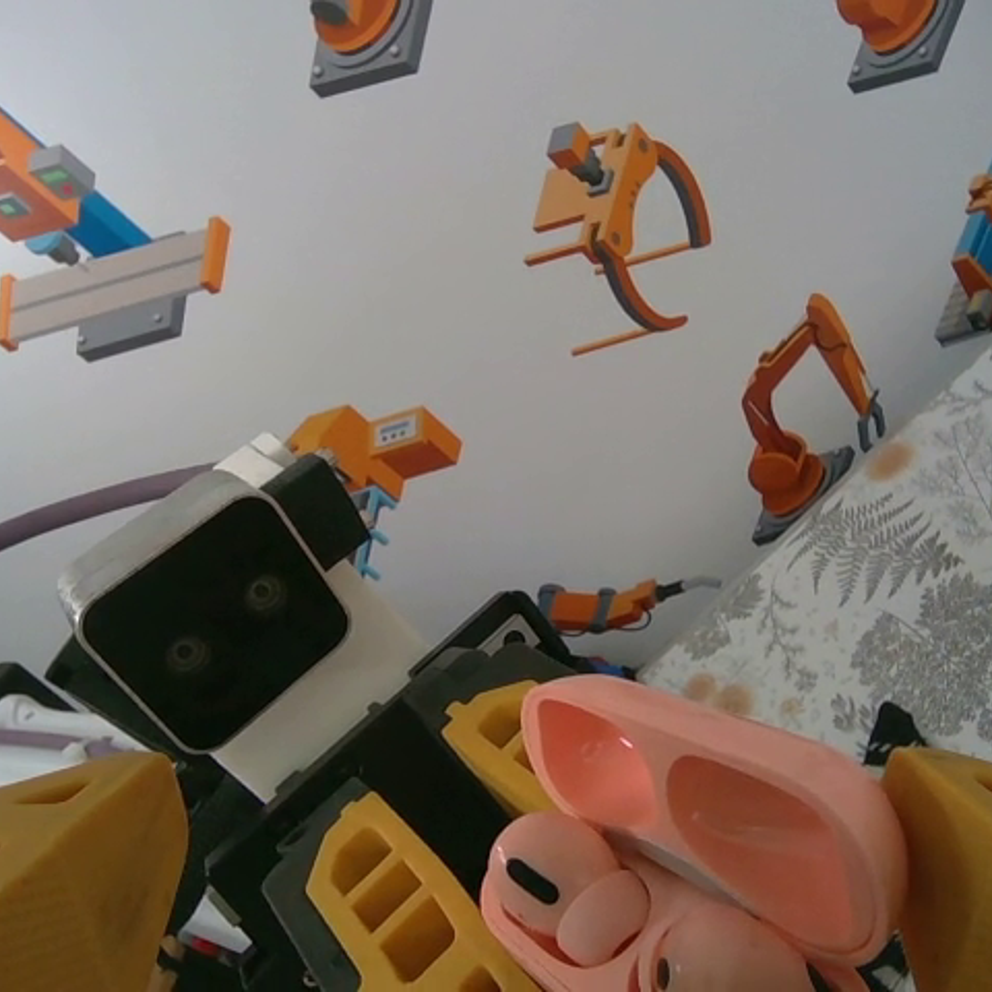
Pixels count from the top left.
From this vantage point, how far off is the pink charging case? 92mm
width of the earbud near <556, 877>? 20mm
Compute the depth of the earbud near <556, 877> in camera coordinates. 104mm
